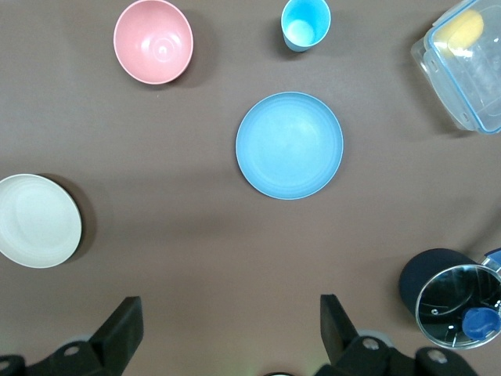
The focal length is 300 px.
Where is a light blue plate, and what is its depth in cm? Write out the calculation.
Location: (290, 144)
Edge pixels: (236, 146), (343, 146)
Span in pixels = 343 − 236 = 107 px
Actual span ≈ 20.4 cm
Distance = focal length × actual span / span in pixels = 300 × 20.4 / 107 = 57.2 cm
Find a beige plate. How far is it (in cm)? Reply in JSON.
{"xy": [31, 221], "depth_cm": 61.8}
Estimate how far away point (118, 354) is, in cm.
12.2
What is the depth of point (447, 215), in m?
0.601
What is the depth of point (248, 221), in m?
0.622
